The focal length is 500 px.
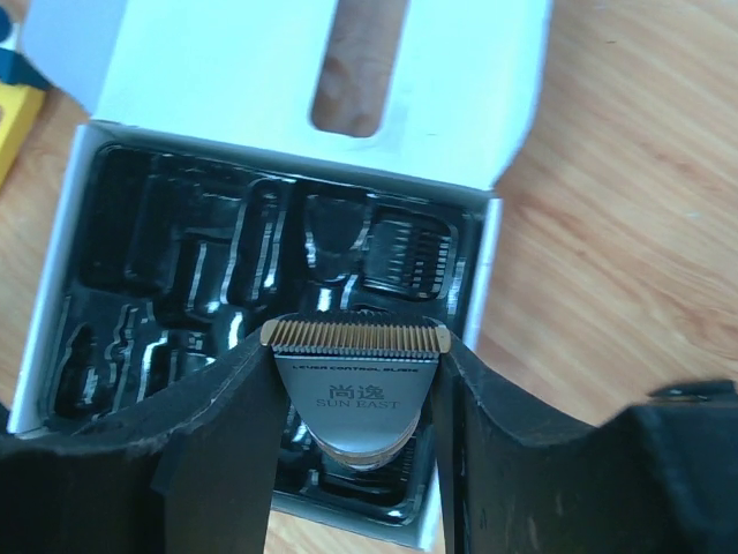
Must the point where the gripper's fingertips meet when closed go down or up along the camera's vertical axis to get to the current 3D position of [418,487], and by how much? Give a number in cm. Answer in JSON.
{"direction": "down", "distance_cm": 10.4}

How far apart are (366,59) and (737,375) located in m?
0.310

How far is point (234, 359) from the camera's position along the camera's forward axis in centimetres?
11.2

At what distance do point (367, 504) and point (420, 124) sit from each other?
0.746 ft

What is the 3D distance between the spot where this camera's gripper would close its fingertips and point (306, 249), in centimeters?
16.9

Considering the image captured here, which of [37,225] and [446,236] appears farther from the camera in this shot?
[37,225]

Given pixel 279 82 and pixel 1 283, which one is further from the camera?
pixel 1 283

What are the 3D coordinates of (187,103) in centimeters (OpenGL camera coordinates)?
(-11.4, 10.9, -31.1)

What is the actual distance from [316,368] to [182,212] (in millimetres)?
235

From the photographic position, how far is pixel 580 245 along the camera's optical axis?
1.082 ft

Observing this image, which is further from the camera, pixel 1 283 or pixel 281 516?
pixel 1 283

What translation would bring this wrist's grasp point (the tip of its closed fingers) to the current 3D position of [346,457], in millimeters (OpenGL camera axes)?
(-4, -39, -4)

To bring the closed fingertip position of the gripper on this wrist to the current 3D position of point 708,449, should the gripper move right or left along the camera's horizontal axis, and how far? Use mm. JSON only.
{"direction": "right", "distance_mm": 25}

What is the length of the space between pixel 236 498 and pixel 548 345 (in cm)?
27.8

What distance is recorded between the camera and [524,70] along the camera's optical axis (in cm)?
24.5

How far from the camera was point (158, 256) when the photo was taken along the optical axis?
1.063 ft

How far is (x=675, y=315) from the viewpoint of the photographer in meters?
0.319

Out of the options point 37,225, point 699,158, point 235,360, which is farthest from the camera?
point 37,225

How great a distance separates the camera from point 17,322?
0.389 meters

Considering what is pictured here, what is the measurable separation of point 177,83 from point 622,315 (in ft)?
1.068

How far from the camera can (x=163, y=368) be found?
318 millimetres

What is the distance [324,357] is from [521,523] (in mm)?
70

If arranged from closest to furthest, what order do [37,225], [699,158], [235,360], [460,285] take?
[235,360] < [460,285] < [699,158] < [37,225]

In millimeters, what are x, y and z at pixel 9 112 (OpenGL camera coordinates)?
(-268, 123, -370)

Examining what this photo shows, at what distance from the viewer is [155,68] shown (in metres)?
0.317

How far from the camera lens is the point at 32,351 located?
0.316 m

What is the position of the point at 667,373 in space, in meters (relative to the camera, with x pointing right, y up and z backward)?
(0.195, -0.063, -0.318)
